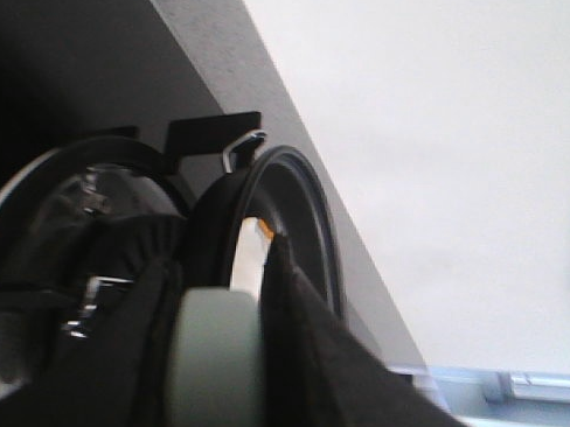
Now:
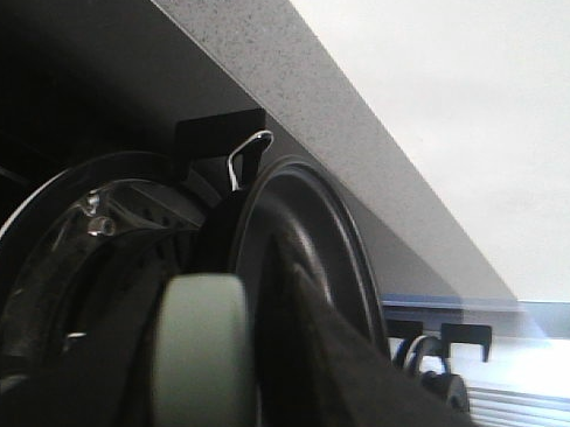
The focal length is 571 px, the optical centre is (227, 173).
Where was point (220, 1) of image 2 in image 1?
[209, 28]
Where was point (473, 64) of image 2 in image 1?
[418, 124]
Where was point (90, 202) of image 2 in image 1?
[88, 178]
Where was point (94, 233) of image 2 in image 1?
[88, 210]
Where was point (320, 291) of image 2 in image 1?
hidden
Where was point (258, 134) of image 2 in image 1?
[254, 133]
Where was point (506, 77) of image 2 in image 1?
[445, 140]
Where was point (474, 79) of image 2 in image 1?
[417, 139]
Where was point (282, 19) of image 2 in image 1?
[257, 57]
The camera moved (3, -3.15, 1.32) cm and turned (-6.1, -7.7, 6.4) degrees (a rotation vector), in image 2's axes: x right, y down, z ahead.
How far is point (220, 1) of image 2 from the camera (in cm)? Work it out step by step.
Match in image 1: (209, 28)
Lens distortion: small
Corrected for the turn = (209, 28) rotated by (6.1, 7.7, -6.4) degrees = (266, -41)
Parallax in x = 266 - 220 = 46 px
Pixels from centre = 266 - 227 = 39 px
Depth = (focal length × move right - pixels from centre × move ahead) / parallax = (571 × 3 - 39 × 1.32) / 46 = (1713 - 51.48) / 46 = 1661.52 / 46 = 36.1 cm
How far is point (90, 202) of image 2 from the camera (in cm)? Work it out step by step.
Match in image 1: (88, 178)
Lens distortion: small
Corrected for the turn = (88, 178) rotated by (6.1, 7.7, -6.4) degrees = (165, 129)
Parallax in x = 165 - 90 = 75 px
Pixels from centre = 165 - 227 = -62 px
Depth = (focal length × move right - pixels from centre × move ahead) / parallax = (571 × 3 - (-62) × 1.32) / 75 = (1713 - (-81.84)) / 75 = 1794.84 / 75 = 23.9 cm
